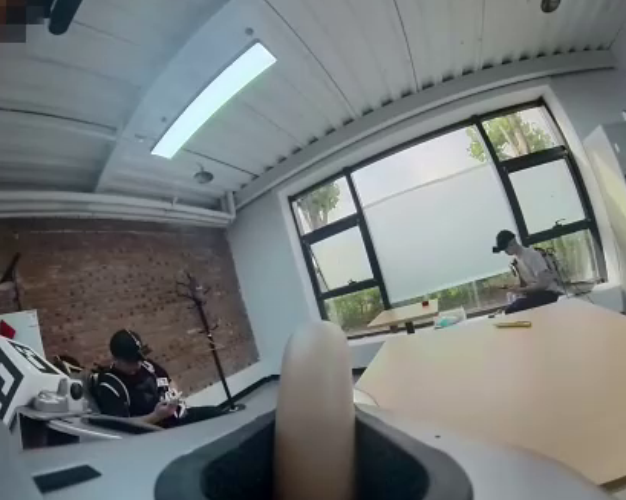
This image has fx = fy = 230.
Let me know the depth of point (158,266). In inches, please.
96.0 inches
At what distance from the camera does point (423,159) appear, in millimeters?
2570 millimeters
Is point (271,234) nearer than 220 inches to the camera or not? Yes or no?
yes
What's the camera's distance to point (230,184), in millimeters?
3128 millimeters
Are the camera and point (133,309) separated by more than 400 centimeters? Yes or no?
no
